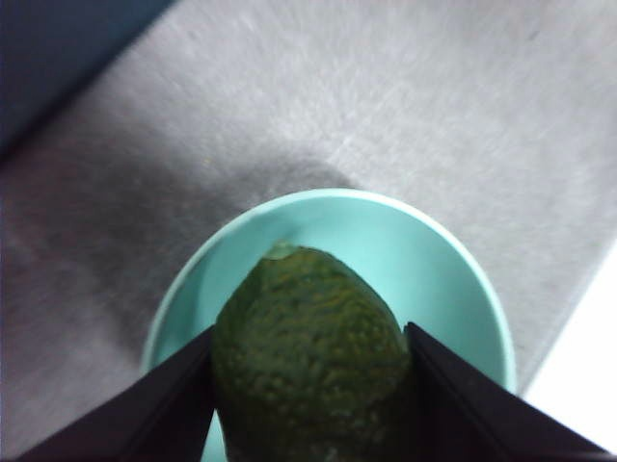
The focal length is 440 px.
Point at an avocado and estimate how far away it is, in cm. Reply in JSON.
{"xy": [311, 358], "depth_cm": 8.5}
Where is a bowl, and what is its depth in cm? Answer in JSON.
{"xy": [429, 279], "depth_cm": 17.0}
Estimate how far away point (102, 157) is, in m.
0.18
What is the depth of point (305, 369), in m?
0.08
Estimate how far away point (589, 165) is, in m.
0.24
